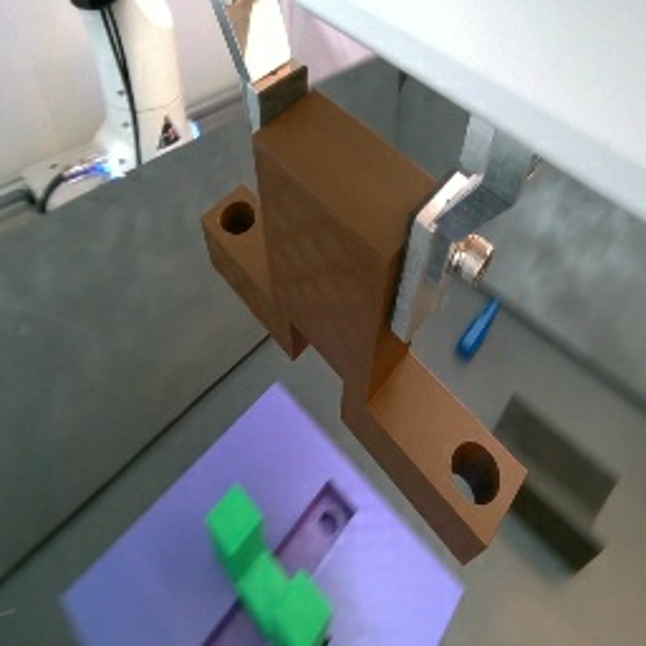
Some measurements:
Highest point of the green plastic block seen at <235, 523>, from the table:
109 mm
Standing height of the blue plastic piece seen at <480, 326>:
20 mm
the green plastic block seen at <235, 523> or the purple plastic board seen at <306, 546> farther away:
The purple plastic board
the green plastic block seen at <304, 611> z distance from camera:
263 mm
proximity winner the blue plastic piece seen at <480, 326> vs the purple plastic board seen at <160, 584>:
The purple plastic board
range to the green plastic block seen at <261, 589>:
310 mm
